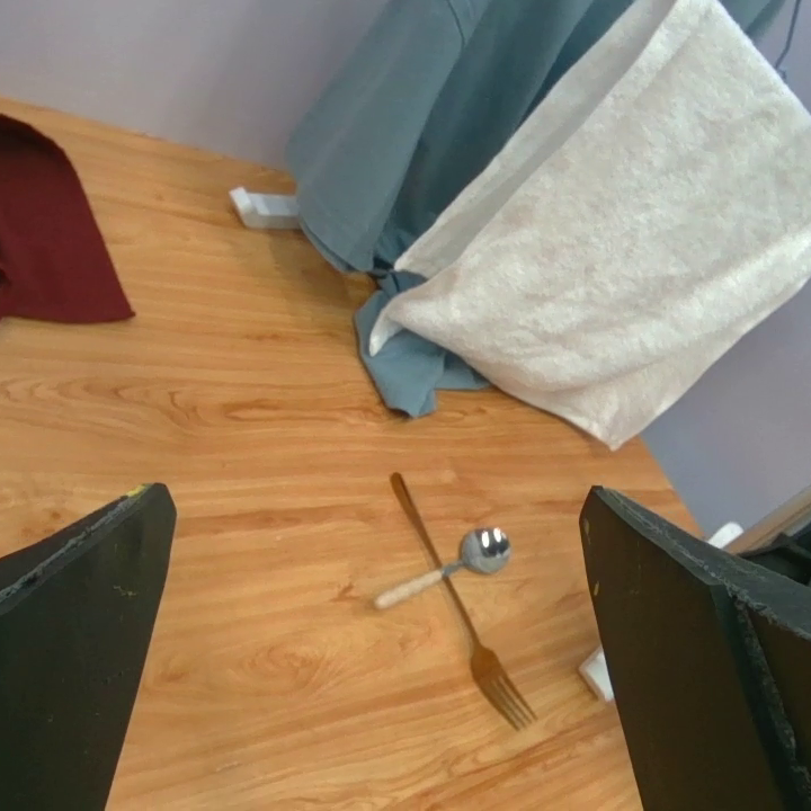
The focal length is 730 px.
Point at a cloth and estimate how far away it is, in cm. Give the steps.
Position in the image: (668, 198)
Opposite edges: (468, 362), (787, 88)
Apparent size = sqrt((787 - 468)^2 + (362 - 88)^2) = 421 px
Real size: about 32.8 cm
Distance = focal length * real size / apparent size = 730 * 32.8 / 421 = 56.9 cm
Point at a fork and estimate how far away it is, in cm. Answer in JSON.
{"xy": [488, 671], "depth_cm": 52.3}
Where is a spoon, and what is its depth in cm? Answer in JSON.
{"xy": [483, 544], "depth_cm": 59.3}
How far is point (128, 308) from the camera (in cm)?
56.1
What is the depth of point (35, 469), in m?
0.441
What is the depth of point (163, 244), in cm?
63.3
